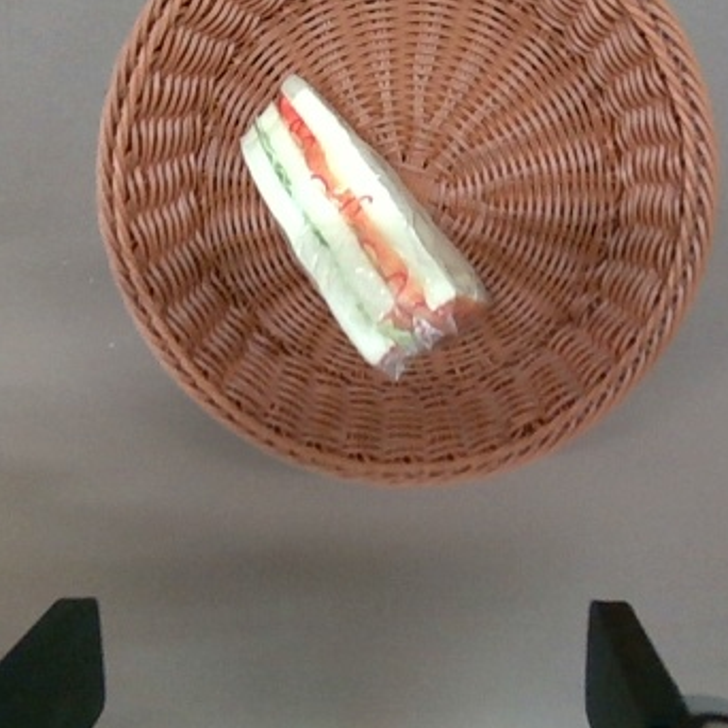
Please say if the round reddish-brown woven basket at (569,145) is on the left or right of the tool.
The round reddish-brown woven basket at (569,145)? right.
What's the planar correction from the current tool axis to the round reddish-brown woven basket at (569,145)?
The gripper should go 3.7 inches right and 4.3 inches up.
